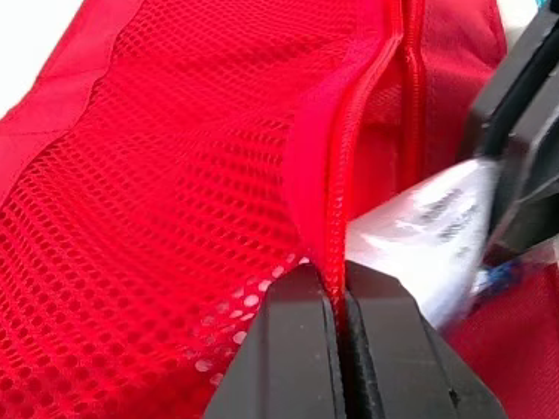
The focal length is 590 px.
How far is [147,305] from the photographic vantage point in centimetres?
12.6

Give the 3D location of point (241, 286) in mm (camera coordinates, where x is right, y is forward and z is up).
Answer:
(-8, 119, -16)

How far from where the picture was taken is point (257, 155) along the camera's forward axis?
14.6cm

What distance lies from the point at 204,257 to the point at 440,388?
0.251ft

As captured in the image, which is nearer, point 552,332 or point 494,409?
point 494,409

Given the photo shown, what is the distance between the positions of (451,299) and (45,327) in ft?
0.29

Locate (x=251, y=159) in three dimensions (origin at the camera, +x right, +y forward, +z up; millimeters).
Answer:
(-7, 147, 12)

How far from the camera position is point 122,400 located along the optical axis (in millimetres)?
106

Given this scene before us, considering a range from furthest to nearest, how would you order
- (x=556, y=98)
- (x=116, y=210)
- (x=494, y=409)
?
(x=116, y=210) → (x=556, y=98) → (x=494, y=409)

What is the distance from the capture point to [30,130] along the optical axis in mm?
210

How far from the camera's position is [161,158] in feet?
0.58

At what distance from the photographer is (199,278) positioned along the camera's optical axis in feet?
0.41

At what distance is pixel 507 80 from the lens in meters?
0.13

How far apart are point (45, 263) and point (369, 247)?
0.09 metres

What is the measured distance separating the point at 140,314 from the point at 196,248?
20mm

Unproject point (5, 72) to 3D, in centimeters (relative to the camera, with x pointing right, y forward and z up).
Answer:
(-11.7, 24.8, 5.9)

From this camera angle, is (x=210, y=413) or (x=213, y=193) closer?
(x=210, y=413)

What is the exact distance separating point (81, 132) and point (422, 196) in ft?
0.43

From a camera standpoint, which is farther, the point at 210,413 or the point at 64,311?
the point at 64,311

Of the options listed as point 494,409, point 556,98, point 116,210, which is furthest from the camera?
point 116,210

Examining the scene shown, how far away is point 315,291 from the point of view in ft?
0.25

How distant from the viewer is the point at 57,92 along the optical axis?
8.91 inches

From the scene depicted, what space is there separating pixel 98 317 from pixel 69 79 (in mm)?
136
